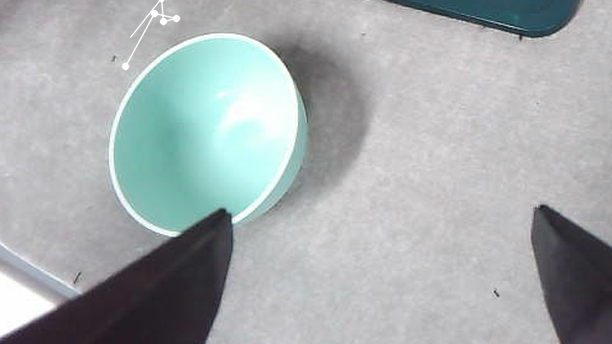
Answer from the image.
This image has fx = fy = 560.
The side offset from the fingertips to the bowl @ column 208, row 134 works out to 118 mm left.
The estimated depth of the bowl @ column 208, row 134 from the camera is 379 mm.
